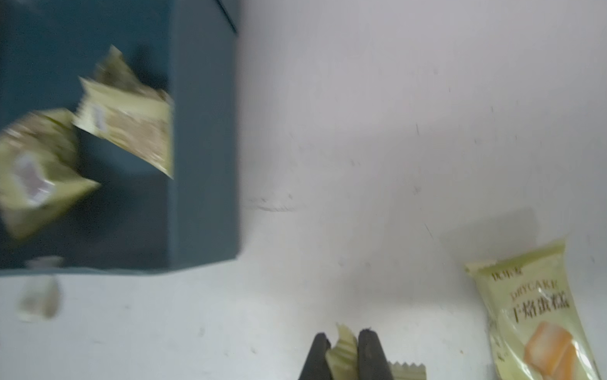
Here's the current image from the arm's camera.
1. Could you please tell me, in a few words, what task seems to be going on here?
Packing snack packets into a box
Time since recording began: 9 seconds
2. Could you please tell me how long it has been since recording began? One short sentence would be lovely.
It has been 9 seconds since recording began.
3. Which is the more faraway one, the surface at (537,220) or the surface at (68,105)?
Of the pair the surface at (537,220) and the surface at (68,105), the one farther out is the surface at (68,105).
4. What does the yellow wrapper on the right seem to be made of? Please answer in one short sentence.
It seems to be made of thin plastic film.
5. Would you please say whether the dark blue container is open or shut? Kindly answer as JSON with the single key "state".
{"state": "open"}
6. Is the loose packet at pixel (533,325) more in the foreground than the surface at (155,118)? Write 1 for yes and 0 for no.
1
